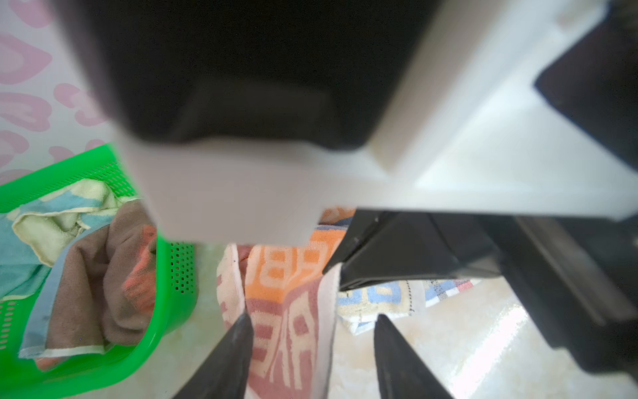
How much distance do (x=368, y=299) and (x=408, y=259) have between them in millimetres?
188

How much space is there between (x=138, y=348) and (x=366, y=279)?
239 mm

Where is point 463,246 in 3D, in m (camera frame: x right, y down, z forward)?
(0.042, 0.012, 0.062)

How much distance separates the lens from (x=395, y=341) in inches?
2.94

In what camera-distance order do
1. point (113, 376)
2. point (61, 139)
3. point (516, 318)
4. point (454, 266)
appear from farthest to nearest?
point (61, 139)
point (516, 318)
point (113, 376)
point (454, 266)

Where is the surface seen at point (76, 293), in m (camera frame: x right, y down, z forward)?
(-0.243, 0.092, 0.230)

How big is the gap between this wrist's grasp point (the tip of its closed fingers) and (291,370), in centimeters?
5.5

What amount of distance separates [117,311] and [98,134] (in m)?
0.33

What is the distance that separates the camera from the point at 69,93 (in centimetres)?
35.0

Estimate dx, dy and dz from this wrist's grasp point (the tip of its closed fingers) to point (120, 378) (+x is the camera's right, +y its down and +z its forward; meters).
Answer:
(-0.175, 0.104, 0.111)

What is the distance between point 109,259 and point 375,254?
1.162 ft

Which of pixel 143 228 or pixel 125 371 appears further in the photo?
pixel 143 228

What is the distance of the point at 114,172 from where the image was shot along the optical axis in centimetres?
32.3

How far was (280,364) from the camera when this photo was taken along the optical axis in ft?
0.47

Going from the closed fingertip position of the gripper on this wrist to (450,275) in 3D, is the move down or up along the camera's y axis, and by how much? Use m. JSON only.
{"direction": "up", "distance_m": 0.030}

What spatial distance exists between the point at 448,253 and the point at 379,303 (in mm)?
205

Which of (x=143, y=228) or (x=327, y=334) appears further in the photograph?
(x=143, y=228)

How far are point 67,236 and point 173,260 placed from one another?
0.18m

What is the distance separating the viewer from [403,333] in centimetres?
24.9

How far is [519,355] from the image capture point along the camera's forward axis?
0.22 m

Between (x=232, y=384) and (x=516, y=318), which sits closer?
(x=232, y=384)

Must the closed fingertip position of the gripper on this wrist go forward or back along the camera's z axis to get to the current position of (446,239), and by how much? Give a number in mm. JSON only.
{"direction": "back", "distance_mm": 29}

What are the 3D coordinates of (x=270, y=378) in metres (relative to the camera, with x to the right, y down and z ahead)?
(-0.027, 0.112, 0.149)

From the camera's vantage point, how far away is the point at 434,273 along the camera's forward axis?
6.8cm

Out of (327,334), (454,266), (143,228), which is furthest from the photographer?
(143,228)

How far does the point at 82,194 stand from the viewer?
0.31 meters

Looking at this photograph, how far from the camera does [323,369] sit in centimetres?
9.7
